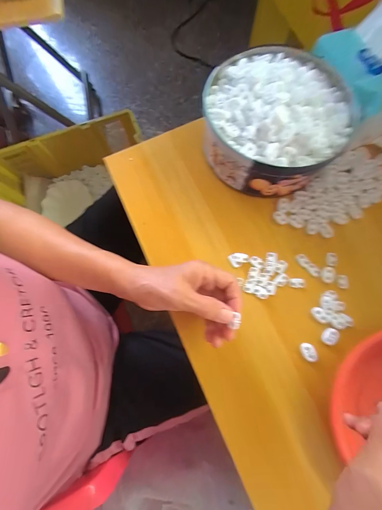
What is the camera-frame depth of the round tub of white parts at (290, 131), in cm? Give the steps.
Edges: (203, 118), (359, 118)
Actual size parallel to the image plane ≈ 21.5 cm
Size in pixels = 359 - 203 = 156 px
Focal length ≈ 230 px
Distance = focal length * actual size / size in pixels = 230 * 21.5 / 156 = 31.7 cm
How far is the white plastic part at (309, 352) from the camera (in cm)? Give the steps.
Edges: (308, 343), (308, 362)
Actual size parallel to the image plane ≈ 2.5 cm
Size in pixels = 362 - 343 = 19 px
Distance = focal length * actual size / size in pixels = 230 * 2.5 / 19 = 30.3 cm
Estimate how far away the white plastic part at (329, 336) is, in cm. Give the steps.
Edges: (320, 336), (340, 336)
Actual size parallel to the image plane ≈ 2.5 cm
Size in pixels = 340 - 320 = 20 px
Distance = focal length * actual size / size in pixels = 230 * 2.5 / 20 = 28.8 cm
